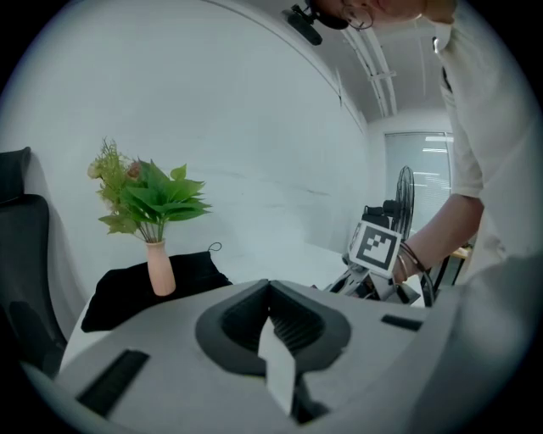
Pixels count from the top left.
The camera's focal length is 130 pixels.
Is the spot at (308,159) nearer the camera than the spot at (223,138), or is it the reverse? -> The spot at (223,138).
Judging by depth only, is the spot at (243,212) nearer to the viewer than the spot at (310,230)? Write 1 for yes and 0 for no. -> 1
How far would I have to move to get from the spot at (213,238) to the spot at (222,127) in a straight line? Answer in cm. -> About 39.3 cm.
Of the two, the spot at (323,304) and the spot at (213,238), which is closest to the camera? -> The spot at (323,304).
please estimate depth for the spot at (222,127)
Answer in cm. -> About 37.9 cm.
I'm wondering how far the spot at (310,230) is from the spot at (308,159). Answer in cm. -> About 43.5 cm.
For the log: distance between the spot at (323,304) and the spot at (223,138)? Answer in cm. -> About 50.0 cm.
